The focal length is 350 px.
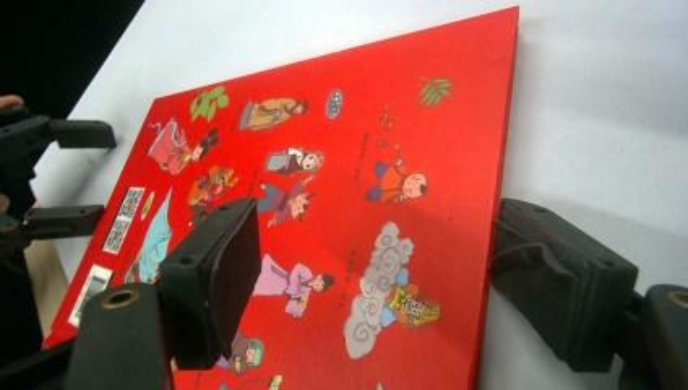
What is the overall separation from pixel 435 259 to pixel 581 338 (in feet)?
0.12

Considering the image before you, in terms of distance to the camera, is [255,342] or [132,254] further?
[132,254]

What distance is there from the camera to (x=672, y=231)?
0.287 ft

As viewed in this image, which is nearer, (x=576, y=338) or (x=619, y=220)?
(x=576, y=338)

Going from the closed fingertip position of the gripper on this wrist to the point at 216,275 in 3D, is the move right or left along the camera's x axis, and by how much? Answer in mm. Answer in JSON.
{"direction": "left", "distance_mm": 33}

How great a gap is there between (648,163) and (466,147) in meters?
0.05

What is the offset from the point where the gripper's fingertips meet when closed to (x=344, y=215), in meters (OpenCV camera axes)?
(-0.008, 0.000, 0.003)

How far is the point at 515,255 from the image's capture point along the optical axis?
79mm

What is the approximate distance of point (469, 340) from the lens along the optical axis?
0.265 ft

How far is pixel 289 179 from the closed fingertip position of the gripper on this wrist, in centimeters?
4.8

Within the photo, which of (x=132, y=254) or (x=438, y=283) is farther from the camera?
(x=132, y=254)

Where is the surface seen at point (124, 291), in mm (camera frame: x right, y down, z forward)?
(-39, 17, 62)

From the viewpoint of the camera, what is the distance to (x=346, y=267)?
0.10 meters

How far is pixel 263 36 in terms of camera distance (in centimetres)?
22.8

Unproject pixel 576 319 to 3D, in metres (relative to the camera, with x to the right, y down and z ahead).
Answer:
(0.043, 0.023, 0.065)

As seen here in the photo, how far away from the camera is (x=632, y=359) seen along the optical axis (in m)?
0.06

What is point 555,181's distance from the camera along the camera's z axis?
0.347ft

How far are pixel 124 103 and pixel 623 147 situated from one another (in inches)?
13.93

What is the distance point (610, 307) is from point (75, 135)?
338mm

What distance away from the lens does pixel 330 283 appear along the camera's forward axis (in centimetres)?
10.6

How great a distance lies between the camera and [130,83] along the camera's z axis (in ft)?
1.06

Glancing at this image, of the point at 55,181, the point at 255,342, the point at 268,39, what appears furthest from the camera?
the point at 55,181

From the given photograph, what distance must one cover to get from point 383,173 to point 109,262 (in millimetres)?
182

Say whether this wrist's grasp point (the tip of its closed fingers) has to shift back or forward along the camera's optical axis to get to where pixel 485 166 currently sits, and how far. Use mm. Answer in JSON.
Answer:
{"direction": "back", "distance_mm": 19}

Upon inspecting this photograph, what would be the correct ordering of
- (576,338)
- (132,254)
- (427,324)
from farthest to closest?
(132,254), (427,324), (576,338)

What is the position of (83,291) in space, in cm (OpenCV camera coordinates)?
(-15.5, 5.7, 20.8)
